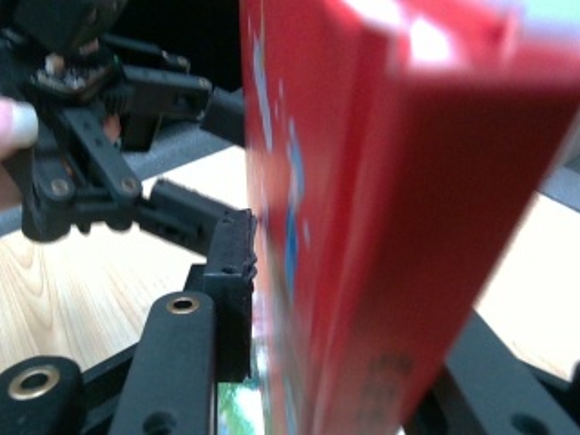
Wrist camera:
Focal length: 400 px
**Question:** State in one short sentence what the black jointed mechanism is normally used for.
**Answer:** It is used for gripping and holding objects.

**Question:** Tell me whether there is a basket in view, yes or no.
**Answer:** No, there isn't.

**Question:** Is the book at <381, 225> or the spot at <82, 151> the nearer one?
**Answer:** book at <381, 225>

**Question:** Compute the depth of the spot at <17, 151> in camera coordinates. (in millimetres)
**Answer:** 131

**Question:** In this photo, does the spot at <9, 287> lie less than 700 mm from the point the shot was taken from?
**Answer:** Yes.

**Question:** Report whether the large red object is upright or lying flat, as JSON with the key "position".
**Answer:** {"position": "upright"}

